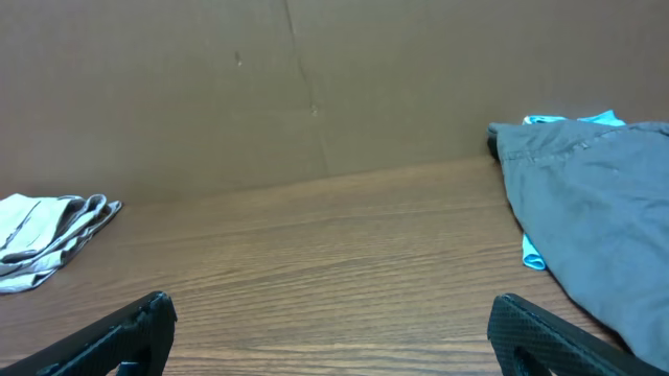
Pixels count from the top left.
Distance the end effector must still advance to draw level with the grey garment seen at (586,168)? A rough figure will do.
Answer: 30 cm
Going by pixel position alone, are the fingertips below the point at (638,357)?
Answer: no
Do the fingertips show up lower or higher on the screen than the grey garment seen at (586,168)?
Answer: lower
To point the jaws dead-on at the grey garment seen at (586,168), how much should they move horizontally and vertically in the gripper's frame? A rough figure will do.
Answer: 30 cm right, 8 cm down
